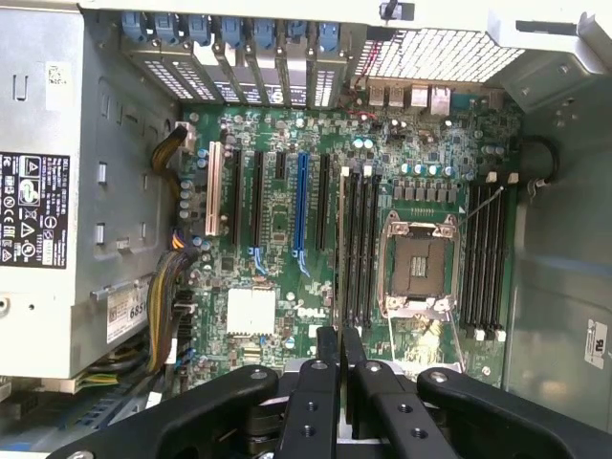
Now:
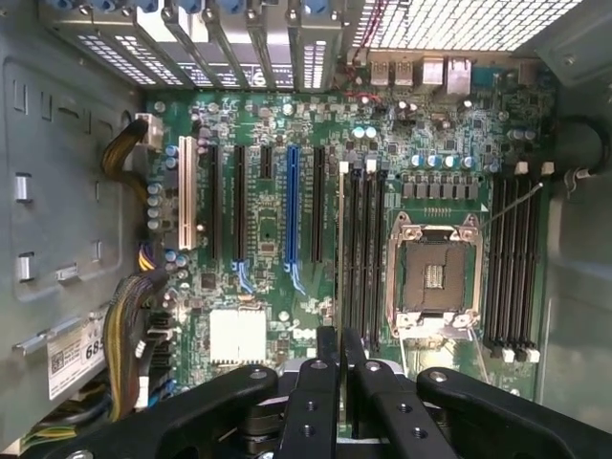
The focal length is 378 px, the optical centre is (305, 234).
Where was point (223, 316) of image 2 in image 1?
[239, 294]
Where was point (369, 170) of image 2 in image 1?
[366, 175]
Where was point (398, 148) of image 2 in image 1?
[390, 158]
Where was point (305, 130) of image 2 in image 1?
[314, 140]
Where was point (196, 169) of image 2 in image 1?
[222, 169]
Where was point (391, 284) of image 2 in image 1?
[382, 272]
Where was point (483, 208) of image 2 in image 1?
[461, 210]
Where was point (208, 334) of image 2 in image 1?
[226, 309]
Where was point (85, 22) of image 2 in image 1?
[155, 52]
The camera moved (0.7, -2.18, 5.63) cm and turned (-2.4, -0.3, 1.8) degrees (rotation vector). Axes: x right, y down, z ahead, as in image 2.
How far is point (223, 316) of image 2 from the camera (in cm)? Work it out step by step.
In image 1: (239, 294)
Lens distortion: small
Corrected for the turn = (239, 294) rotated by (2.4, 0.3, -1.8) degrees = (243, 280)
Shift in y = 280 − 316 = -36 px
Pixels from centre = 280 − 234 = 46 px
Depth = (focal length × move down − pixels from centre × move ahead) / shift = (378 × (-2.18) − 46 × 5.63) / (-36) = (-824.04 − 258.98) / (-36) = -1083.02 / (-36) = 30.1 cm
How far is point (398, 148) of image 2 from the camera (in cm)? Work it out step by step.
In image 1: (390, 158)
Lens distortion: small
Corrected for the turn = (390, 158) rotated by (2.4, 0.3, -1.8) degrees = (390, 139)
Shift in y = 139 − 148 = -9 px, too small to triangulate
Estimated depth ≈ 29.5 cm
